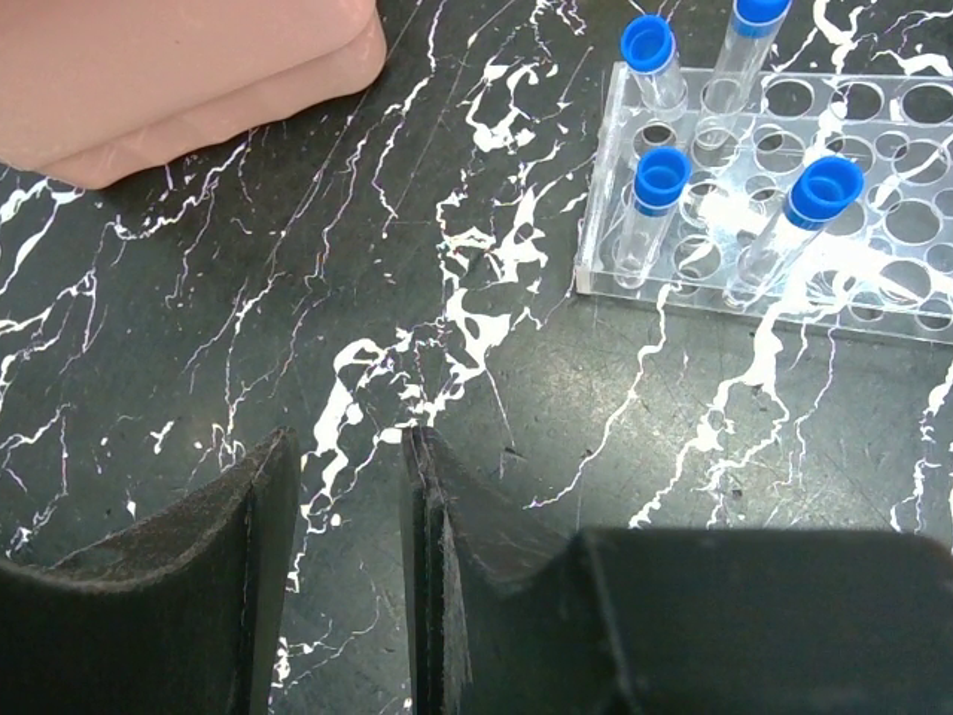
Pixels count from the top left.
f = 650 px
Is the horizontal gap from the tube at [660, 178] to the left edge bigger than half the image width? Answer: yes
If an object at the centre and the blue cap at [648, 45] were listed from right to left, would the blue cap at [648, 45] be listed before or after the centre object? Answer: before
